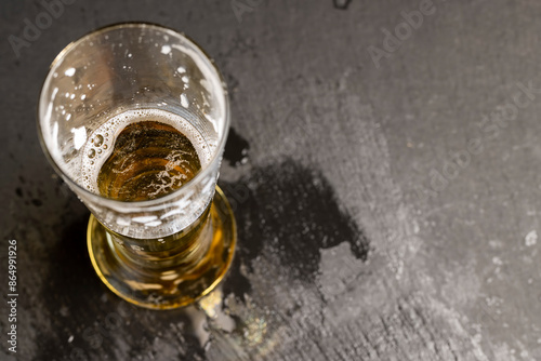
In reality, the glass of beer seen at x=144, y=159 is 0.07 m wide.
The distance from the camera to the beer foam is 0.42 m.
A gripper closing on the thick glass rim seen at x=187, y=184 needs an opening of about 0.07 m.
